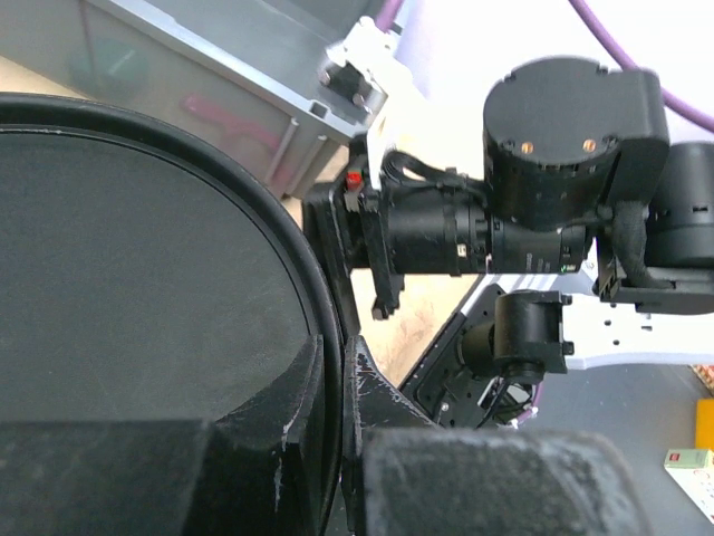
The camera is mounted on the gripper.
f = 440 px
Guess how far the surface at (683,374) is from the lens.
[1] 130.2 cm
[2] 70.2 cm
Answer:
2
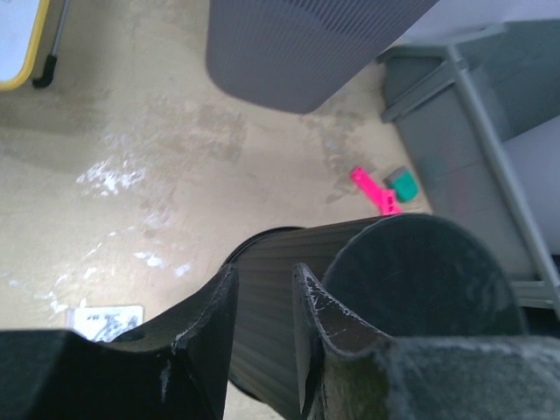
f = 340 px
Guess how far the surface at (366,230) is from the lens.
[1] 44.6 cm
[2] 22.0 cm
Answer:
2
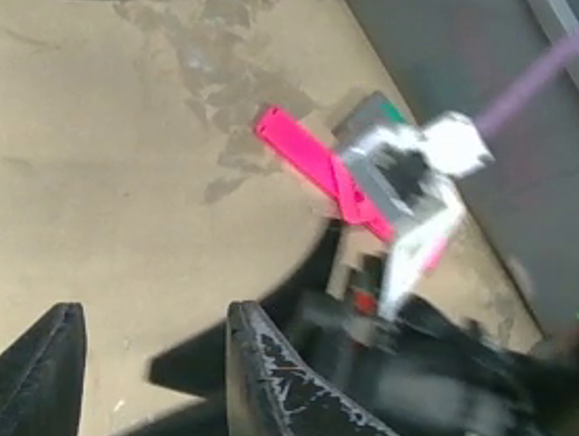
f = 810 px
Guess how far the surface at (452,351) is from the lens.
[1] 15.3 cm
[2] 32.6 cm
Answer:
2
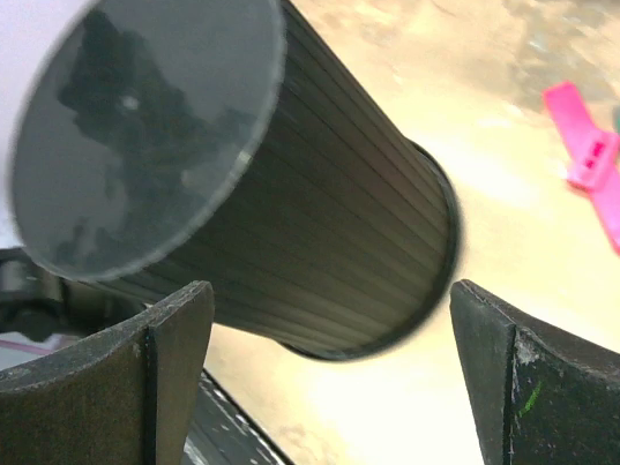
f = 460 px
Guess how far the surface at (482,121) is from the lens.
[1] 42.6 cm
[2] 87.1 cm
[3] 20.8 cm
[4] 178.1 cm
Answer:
1
